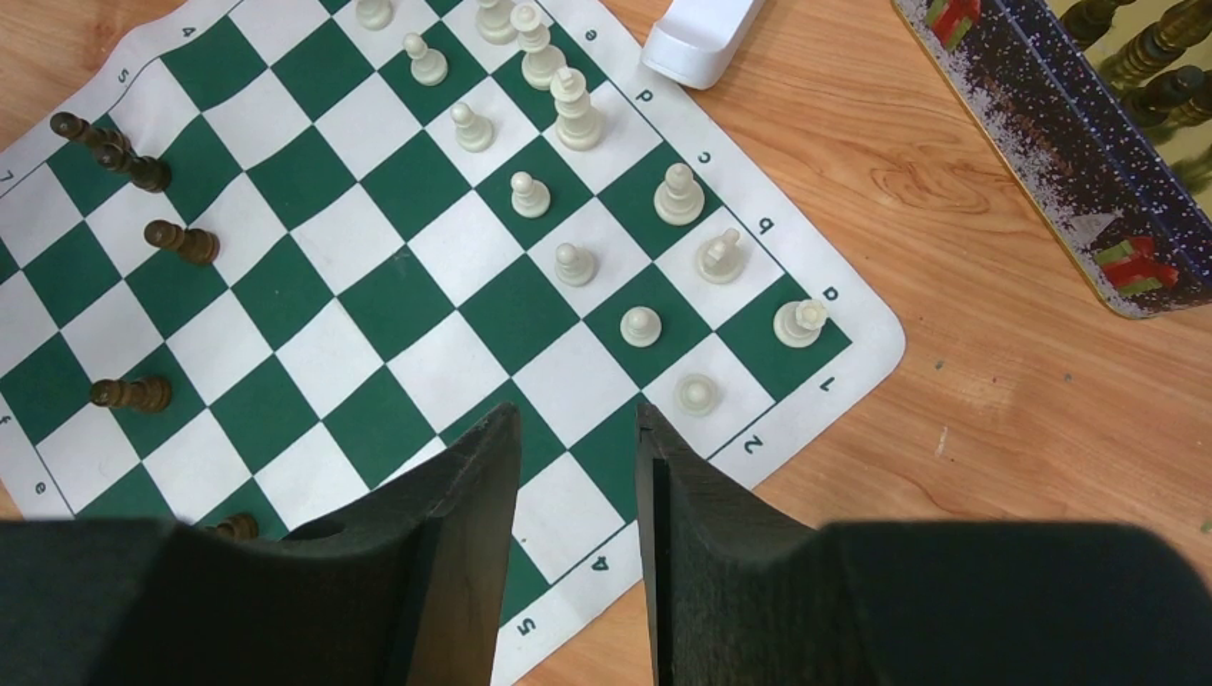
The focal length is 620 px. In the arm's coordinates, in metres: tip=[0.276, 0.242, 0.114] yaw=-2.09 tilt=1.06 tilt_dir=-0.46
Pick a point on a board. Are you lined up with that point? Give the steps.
Board: at (380, 315)
Going straight down, the gripper lands at: (612, 433)
Error right in the image ≈ -0.097 m
Error up in the image ≈ 0.049 m
Image right, in the arm's axes = (cos(yaw), sin(yaw)) = (cos(-2.09), sin(-2.09)) = (-0.496, -0.868)
Image up, in the arm's axes = (-sin(yaw), cos(yaw)) = (0.868, -0.496)
Move = error right × image right + error up × image up = -0.097 × (-0.496, -0.868) + 0.049 × (0.868, -0.496) = (0.091, 0.060) m
Target = tip + move = (0.276, 0.242) + (0.091, 0.060) = (0.367, 0.302) m
Distance to move = √(0.091² + 0.060²) = 0.109 m
Lined up (within 0.02 m)? 0.109 ≥ 0.02, so no
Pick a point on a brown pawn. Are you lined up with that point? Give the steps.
Brown pawn: at (190, 242)
Going straight down, the gripper lands at: (612, 433)
Error right in the image ≈ -0.177 m
Error up in the image ≈ 0.078 m
Image right, in the arm's axes = (cos(yaw), sin(yaw)) = (cos(-2.09), sin(-2.09)) = (-0.496, -0.868)
Image up, in the arm's axes = (-sin(yaw), cos(yaw)) = (0.868, -0.496)
Move = error right × image right + error up × image up = -0.177 × (-0.496, -0.868) + 0.078 × (0.868, -0.496) = (0.155, 0.115) m
Target = tip + move = (0.276, 0.242) + (0.155, 0.115) = (0.431, 0.357) m
Distance to move = √(0.155² + 0.115²) = 0.193 m
Lined up (within 0.02 m)? 0.193 ≥ 0.02, so no
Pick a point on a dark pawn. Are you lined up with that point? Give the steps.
Dark pawn: at (149, 172)
Going straight down, the gripper lands at: (612, 433)
Error right in the image ≈ -0.204 m
Error up in the image ≈ 0.114 m
Image right, in the arm's axes = (cos(yaw), sin(yaw)) = (cos(-2.09), sin(-2.09)) = (-0.496, -0.868)
Image up, in the arm's axes = (-sin(yaw), cos(yaw)) = (0.868, -0.496)
Move = error right × image right + error up × image up = -0.204 × (-0.496, -0.868) + 0.114 × (0.868, -0.496) = (0.200, 0.121) m
Target = tip + move = (0.276, 0.242) + (0.200, 0.121) = (0.476, 0.363) m
Distance to move = √(0.200² + 0.121²) = 0.234 m
Lined up (within 0.02 m)? 0.234 ≥ 0.02, so no
